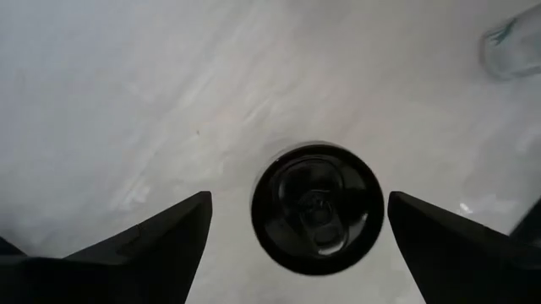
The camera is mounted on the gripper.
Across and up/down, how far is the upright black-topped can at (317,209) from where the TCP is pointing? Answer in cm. Right 0.8 cm and down 0.4 cm.
